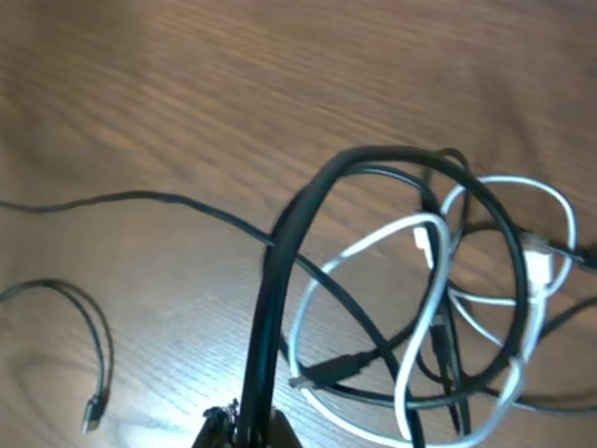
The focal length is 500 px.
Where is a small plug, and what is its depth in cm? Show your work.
Position in the image: (320, 376)
Edges: (292, 385), (367, 359)
Size in the image = √((367 - 292)² + (385 - 359)²) = 79 px
Physical size ≈ 5.9 cm
Depth = focal length · physical size / size in the image = 500 · 5.9 / 79 = 37.3 cm
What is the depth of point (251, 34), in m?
0.39
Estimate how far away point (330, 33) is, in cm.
37.5
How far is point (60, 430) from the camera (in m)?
0.45
